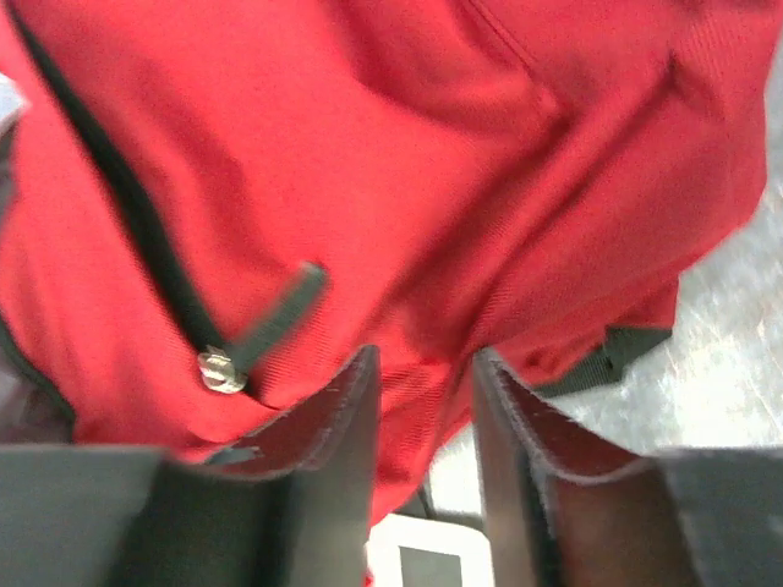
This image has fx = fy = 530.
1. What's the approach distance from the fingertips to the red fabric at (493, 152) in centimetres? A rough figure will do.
8 cm
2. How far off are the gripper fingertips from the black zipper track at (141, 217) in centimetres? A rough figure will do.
16 cm
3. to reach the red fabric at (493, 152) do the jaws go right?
yes
